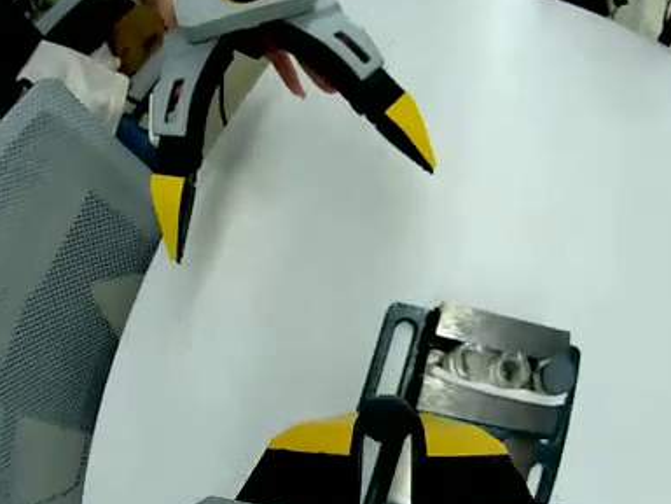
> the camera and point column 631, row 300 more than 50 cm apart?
no
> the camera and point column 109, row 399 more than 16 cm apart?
yes
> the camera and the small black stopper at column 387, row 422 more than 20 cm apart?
no
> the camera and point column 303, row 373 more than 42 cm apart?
no
